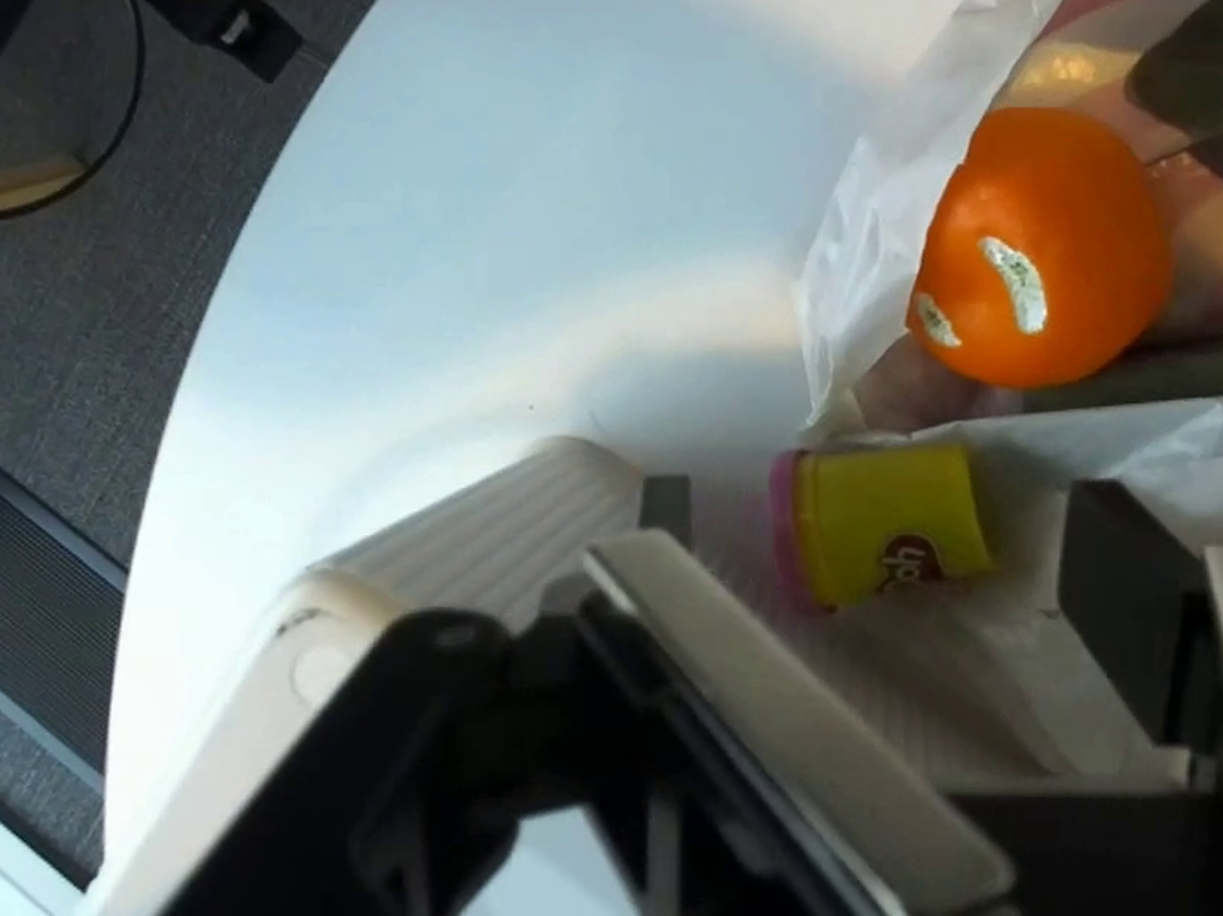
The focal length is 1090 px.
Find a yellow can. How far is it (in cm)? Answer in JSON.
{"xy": [894, 531], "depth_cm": 29.6}
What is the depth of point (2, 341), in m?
1.267
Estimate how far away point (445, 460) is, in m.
0.379
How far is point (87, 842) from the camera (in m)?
1.262
